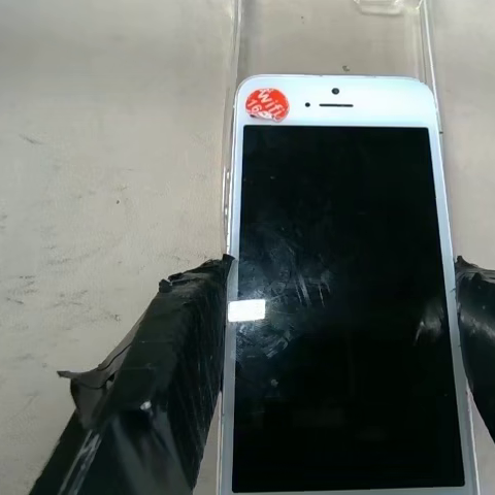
After flipping this image so top swaps with bottom, is the white smartphone on the left or right?

Right

To hold on to the white smartphone for as long as possible while panning, which way should the camera go, left or right?

Right

